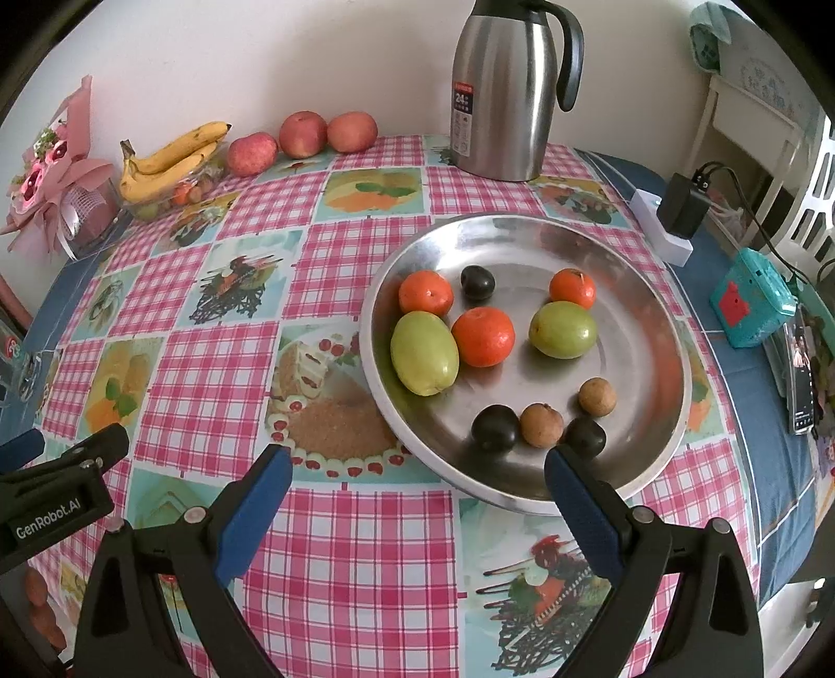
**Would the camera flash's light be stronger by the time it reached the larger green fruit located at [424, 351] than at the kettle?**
yes

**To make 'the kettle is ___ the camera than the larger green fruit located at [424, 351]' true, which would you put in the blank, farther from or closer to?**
farther from

